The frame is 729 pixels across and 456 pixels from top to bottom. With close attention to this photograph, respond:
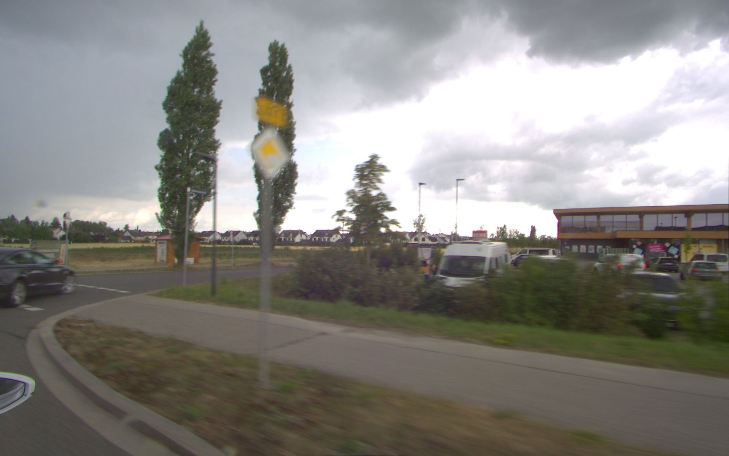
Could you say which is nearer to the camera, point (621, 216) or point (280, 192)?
point (280, 192)

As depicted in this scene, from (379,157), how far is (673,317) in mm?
9569

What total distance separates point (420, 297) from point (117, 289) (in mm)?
10662

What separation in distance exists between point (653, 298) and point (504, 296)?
305cm

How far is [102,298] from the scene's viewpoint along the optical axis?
10854 millimetres

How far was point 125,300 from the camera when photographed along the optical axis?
34.5ft

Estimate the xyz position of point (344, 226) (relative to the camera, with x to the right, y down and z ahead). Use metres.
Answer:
(-0.75, -0.30, 14.03)

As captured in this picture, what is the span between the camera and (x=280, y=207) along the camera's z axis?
1144 inches

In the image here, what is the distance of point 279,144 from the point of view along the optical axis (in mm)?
4071

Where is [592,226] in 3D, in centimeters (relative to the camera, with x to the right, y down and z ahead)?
(3807, -133, 6243)

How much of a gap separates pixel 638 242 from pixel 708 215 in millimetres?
12327

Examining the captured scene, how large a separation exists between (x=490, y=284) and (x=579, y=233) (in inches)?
2356

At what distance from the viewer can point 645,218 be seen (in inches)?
2314

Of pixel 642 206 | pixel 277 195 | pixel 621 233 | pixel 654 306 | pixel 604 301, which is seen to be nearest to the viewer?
pixel 604 301

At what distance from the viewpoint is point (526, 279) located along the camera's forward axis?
9.06 meters

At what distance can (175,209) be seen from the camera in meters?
24.5

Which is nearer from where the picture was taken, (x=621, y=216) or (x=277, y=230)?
(x=277, y=230)

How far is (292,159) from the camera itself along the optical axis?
14.0ft

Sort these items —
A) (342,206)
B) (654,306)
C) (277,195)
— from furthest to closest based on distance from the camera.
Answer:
(277,195) → (342,206) → (654,306)

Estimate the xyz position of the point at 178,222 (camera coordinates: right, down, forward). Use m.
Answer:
(-11.79, -0.74, 23.52)

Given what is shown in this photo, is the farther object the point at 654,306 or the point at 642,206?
the point at 642,206

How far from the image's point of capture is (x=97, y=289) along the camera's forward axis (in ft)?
41.9

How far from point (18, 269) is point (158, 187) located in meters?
15.9
